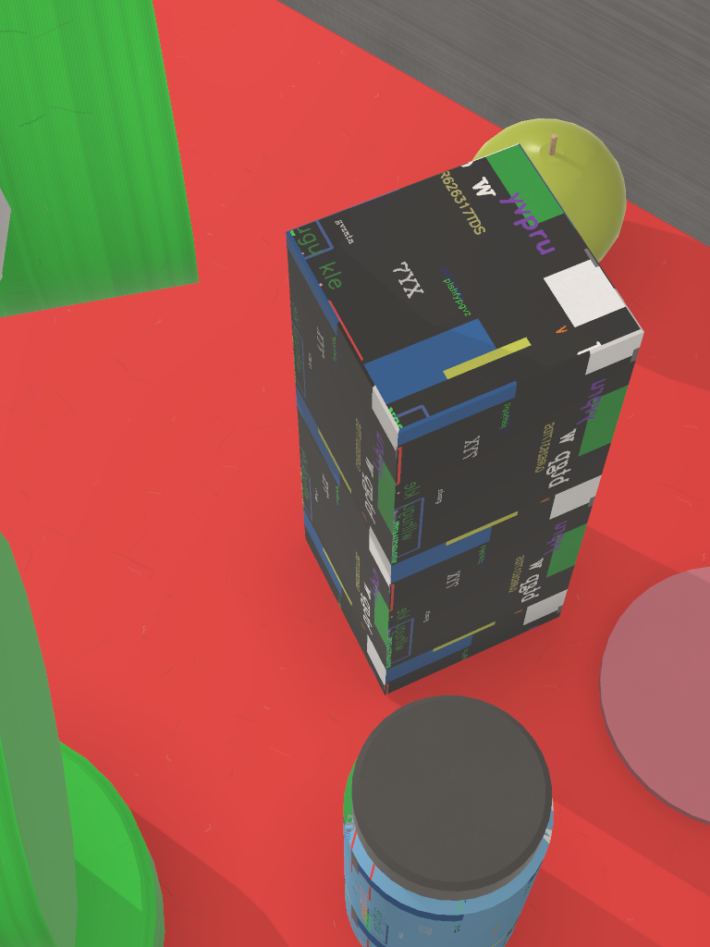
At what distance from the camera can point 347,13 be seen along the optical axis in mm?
1303

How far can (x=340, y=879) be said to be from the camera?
552mm

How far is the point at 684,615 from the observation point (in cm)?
59.4

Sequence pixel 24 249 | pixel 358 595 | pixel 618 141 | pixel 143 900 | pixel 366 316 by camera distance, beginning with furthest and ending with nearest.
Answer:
1. pixel 618 141
2. pixel 358 595
3. pixel 143 900
4. pixel 366 316
5. pixel 24 249

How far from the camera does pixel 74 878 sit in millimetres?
412

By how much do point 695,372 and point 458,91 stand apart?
0.69 m

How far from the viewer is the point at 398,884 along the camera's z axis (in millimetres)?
433

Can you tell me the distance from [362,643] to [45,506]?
0.14 metres

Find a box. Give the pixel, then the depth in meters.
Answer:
[452, 408], 0.411 meters

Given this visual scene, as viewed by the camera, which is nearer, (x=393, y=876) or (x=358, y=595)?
(x=393, y=876)

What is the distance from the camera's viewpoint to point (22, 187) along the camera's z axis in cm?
30.7

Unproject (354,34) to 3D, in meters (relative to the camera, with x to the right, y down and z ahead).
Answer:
(0.000, -0.367, 1.318)

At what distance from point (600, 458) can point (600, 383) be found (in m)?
0.05

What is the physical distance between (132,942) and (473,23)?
87.6 centimetres

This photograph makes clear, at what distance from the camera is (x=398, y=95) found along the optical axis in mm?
718

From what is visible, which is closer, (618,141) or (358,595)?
(358,595)

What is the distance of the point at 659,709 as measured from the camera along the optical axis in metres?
0.58

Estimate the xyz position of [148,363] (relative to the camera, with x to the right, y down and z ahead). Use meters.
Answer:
(-0.085, -0.045, 0.651)
